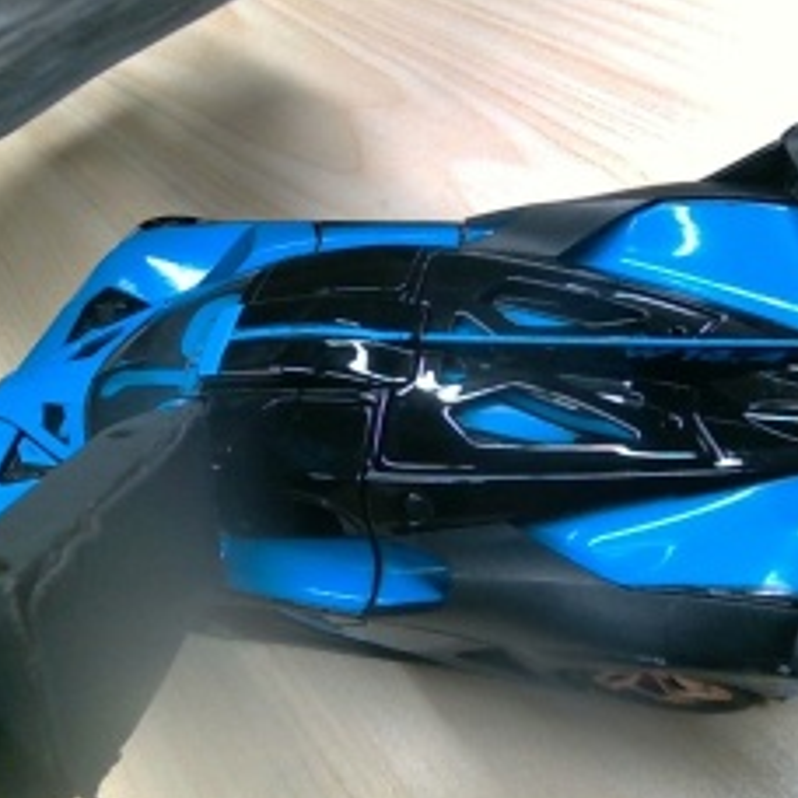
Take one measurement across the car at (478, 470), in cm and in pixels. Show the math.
Physical size ≈ 5.7 cm
Opposite edges: (444, 224), (507, 670)
Size in pixels = √((507 − 444)² + (670 − 224)²) = 450 px
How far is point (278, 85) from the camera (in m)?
0.199
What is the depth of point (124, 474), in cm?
7.3
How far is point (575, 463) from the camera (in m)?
0.075
